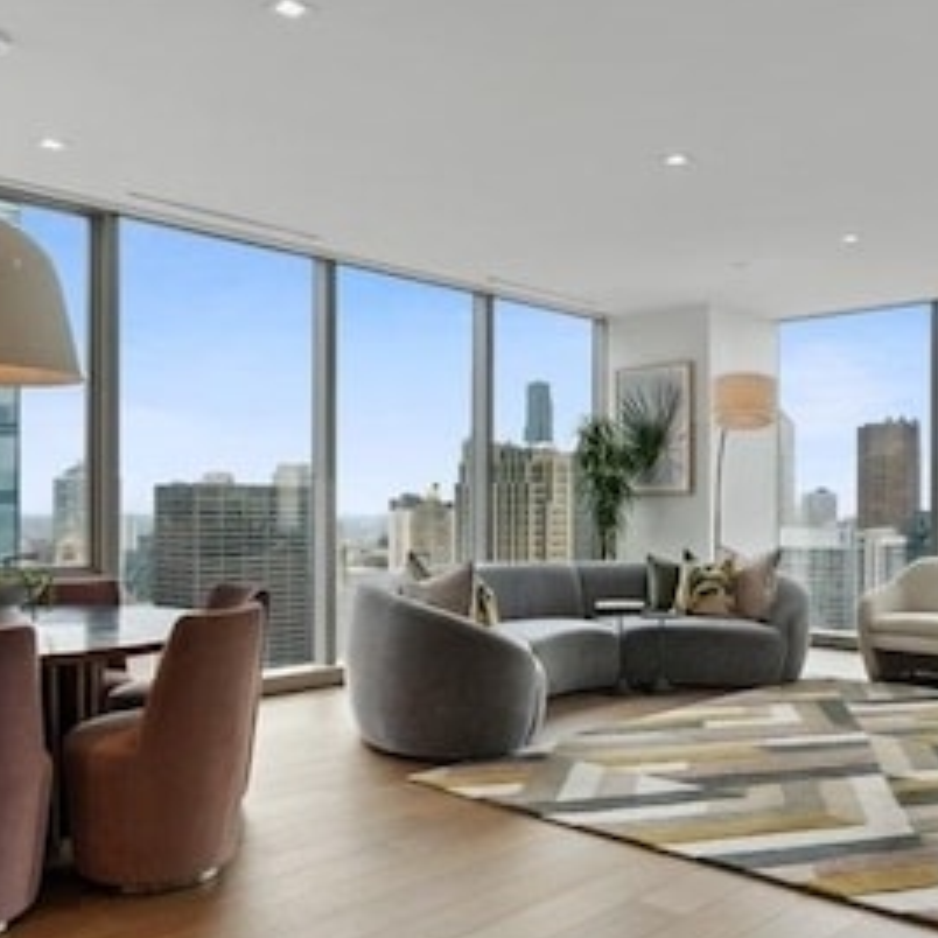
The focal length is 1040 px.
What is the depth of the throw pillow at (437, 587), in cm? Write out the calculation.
Opposite edges: (399, 590), (474, 590)
True size ≈ 38.7 cm
Size in pixels = 474 - 399 = 75 px
Distance from the camera = focal length · true size / size in pixels = 1040 · 38.7 / 75 = 536.6 cm
